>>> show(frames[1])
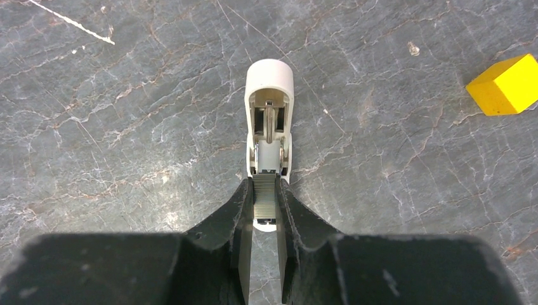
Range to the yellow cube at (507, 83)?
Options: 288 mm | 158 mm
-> 158 mm
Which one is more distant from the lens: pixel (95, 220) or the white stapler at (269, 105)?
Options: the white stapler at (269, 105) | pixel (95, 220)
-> pixel (95, 220)
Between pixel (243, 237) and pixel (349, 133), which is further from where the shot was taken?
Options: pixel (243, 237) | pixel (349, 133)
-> pixel (349, 133)
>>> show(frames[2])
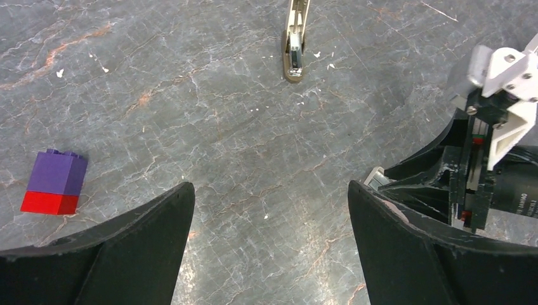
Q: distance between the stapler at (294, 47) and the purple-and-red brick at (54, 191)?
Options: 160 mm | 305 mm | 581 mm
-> 305 mm
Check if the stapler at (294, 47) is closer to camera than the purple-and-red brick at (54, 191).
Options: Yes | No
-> No
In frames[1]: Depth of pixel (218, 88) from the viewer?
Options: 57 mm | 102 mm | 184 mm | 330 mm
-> 184 mm
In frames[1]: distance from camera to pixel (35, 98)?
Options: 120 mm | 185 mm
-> 185 mm
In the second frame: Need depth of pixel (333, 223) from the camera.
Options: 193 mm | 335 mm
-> 335 mm
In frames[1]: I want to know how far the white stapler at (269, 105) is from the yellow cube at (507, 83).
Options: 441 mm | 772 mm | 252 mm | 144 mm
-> 144 mm
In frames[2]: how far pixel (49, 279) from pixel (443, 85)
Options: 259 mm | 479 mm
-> 479 mm
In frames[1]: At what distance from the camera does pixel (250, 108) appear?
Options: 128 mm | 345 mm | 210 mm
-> 128 mm
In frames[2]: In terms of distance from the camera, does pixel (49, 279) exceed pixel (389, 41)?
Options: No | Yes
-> No
